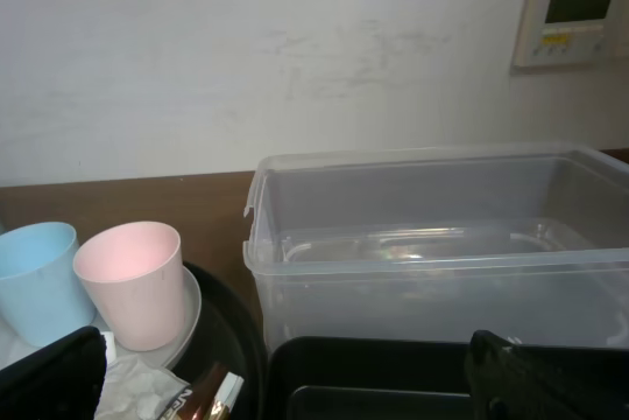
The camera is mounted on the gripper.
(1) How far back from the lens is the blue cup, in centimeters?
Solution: It's roughly 30.9 cm from the lens.
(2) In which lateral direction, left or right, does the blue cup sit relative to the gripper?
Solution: Going by the photo, left.
